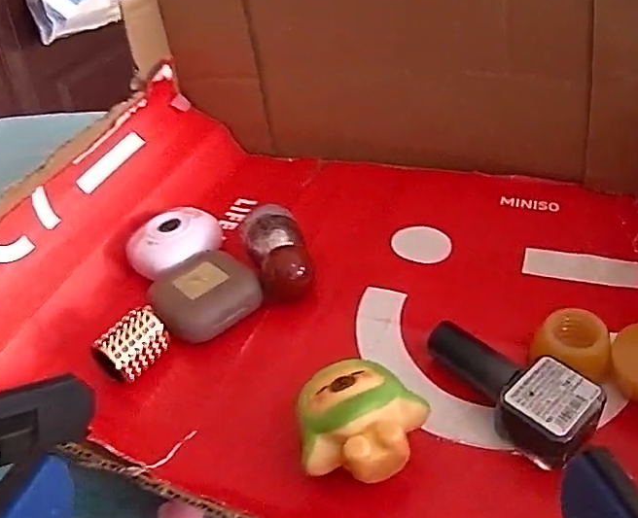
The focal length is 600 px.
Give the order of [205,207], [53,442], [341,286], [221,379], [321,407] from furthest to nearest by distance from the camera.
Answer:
[205,207]
[341,286]
[221,379]
[321,407]
[53,442]

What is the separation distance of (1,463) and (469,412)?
0.173 metres

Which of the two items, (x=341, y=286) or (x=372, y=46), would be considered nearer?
(x=341, y=286)

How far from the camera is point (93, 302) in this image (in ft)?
1.009

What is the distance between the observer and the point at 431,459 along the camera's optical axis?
0.214 meters

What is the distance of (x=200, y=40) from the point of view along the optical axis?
1.259ft

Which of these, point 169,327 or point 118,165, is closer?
point 169,327

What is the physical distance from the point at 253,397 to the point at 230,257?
82mm

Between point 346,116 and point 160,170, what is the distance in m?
0.126

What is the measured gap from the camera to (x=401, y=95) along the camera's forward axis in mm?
354

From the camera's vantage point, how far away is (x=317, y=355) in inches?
10.33

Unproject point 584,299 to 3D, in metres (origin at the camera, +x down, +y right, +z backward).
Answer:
(0.019, 0.130, -0.272)

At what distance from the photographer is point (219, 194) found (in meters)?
0.388

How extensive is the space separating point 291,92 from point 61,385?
0.284 meters

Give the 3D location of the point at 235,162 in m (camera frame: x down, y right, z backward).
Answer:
(-0.068, -0.059, -0.416)

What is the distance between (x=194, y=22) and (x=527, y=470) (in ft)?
1.112

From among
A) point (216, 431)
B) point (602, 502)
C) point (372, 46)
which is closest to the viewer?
point (602, 502)

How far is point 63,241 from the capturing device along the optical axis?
32.3 centimetres

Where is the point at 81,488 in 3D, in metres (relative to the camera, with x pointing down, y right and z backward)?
(0.095, -0.099, -0.222)

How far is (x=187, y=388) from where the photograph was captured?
0.255 meters

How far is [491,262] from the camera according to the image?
0.992 feet

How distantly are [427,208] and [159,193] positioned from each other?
0.543 feet

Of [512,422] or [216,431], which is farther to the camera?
[216,431]
